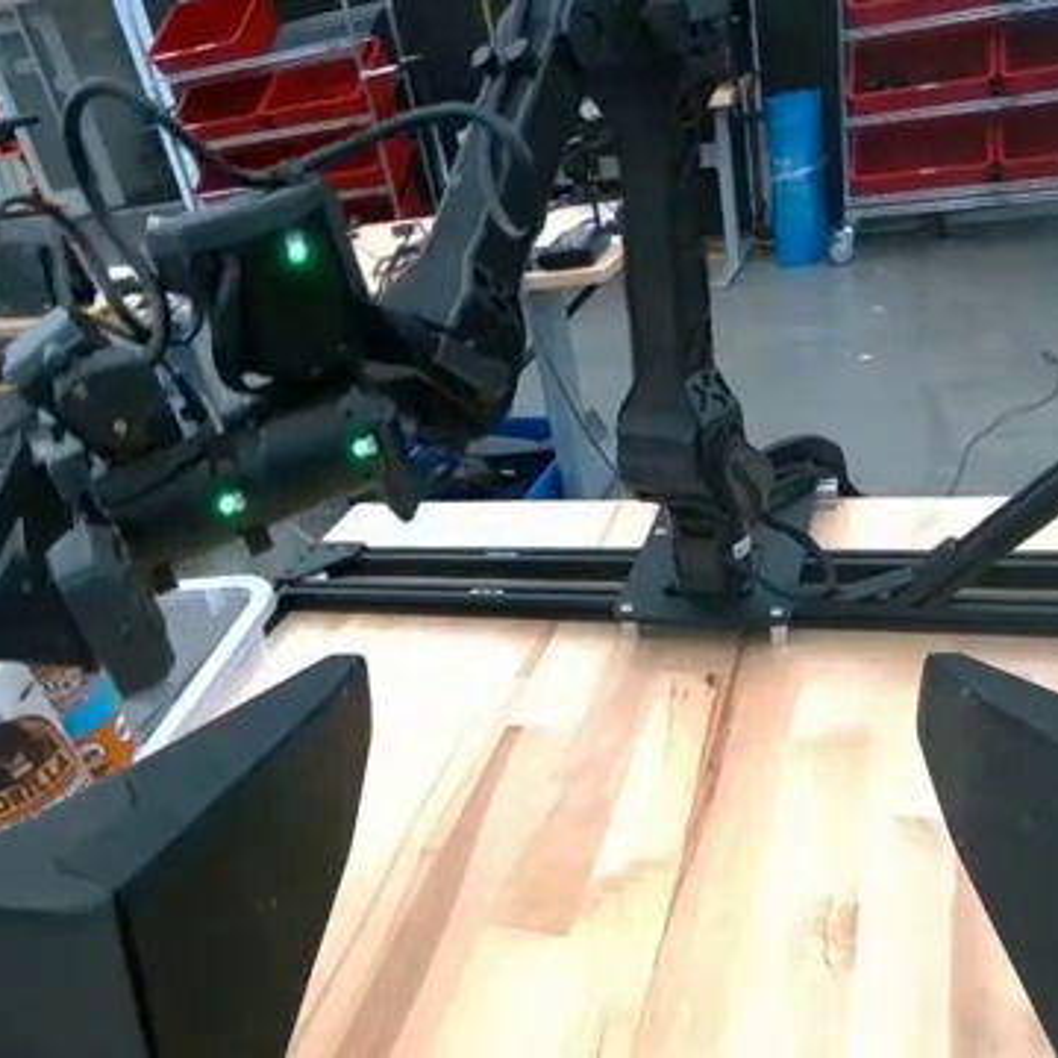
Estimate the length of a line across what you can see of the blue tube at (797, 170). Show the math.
Actual size ≈ 76.4 cm
Edges: (793, 93), (802, 266)
Size in the image = √((802 - 793)² + (266 - 93)²) = 173 px
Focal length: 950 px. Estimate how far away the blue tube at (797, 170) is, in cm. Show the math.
Distance = focal length · actual size / size in the image = 950 · 76.4 / 173 = 419.5 cm
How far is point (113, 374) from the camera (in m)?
0.34
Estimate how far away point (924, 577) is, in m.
0.64
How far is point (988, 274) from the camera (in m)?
3.98
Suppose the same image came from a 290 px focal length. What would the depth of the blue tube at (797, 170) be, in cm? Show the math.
Distance = focal length · actual size / size in the image = 290 · 76.4 / 173 = 128.1 cm
